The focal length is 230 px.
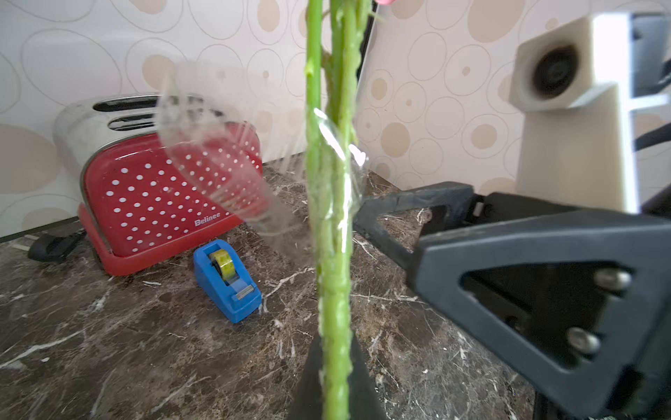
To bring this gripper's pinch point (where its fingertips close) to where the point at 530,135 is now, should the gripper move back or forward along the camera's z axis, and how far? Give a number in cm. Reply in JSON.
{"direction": "forward", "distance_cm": 2.9}

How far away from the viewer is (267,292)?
39.0cm

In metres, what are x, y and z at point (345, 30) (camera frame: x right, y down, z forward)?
(0.004, -0.050, 0.071)

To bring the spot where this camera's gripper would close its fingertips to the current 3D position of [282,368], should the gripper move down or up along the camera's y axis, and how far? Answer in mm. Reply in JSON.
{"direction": "down", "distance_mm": 150}

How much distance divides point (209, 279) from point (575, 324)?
0.377 meters

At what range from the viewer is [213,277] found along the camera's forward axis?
345 mm

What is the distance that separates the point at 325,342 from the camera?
0.058m

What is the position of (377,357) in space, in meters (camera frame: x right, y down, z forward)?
(0.068, 0.209, 0.354)

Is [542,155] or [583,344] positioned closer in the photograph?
[583,344]

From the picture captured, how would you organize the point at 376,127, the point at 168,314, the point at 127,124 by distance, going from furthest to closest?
1. the point at 376,127
2. the point at 168,314
3. the point at 127,124

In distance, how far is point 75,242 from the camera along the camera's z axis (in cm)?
36.9

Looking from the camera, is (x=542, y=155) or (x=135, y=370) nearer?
(x=542, y=155)

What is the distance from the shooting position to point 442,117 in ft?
2.156

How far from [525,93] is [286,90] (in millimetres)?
622

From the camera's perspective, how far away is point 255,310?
0.365 meters

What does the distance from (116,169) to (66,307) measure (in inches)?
7.75

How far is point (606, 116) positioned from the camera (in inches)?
3.73

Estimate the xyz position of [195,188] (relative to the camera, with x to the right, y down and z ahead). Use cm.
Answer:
(-20.8, -2.9, 35.7)

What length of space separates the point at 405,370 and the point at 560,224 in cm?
35.1

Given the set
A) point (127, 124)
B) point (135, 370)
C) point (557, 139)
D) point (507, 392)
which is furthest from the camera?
point (507, 392)

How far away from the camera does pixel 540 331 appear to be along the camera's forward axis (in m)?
0.091

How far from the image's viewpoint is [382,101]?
76.0cm

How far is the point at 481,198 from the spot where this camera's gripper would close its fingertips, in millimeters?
118

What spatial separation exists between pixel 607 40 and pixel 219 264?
1.290 feet

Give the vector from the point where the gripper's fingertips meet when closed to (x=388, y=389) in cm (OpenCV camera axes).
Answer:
(7.8, 18.4, 23.1)

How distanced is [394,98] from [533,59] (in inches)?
26.67

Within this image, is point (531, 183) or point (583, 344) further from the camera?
point (531, 183)
